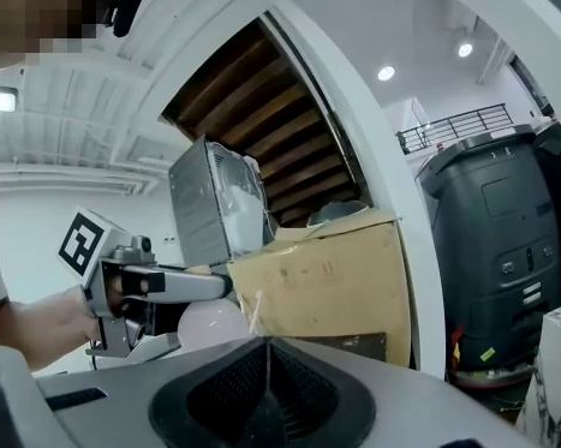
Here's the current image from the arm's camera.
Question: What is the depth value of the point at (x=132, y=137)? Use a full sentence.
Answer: From the viewpoint of this photo, the point at (x=132, y=137) is 4.9ft away.

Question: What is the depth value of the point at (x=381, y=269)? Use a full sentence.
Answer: From the viewpoint of this photo, the point at (x=381, y=269) is 1.2ft away.

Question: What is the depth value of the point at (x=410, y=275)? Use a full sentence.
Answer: From the viewpoint of this photo, the point at (x=410, y=275) is 1.7ft away.

